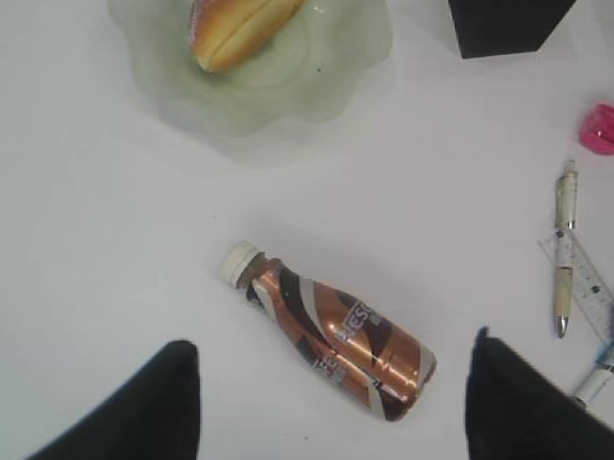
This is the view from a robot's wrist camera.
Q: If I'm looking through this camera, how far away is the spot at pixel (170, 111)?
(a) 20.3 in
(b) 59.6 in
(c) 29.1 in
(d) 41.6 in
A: a
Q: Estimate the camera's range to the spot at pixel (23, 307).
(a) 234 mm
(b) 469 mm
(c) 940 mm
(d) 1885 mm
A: b
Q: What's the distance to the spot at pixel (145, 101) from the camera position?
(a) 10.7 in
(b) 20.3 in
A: b
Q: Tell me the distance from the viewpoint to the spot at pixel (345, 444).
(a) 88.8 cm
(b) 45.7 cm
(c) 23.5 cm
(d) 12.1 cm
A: b
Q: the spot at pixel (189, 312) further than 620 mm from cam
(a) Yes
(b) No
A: b
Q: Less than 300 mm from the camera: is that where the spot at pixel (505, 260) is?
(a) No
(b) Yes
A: a
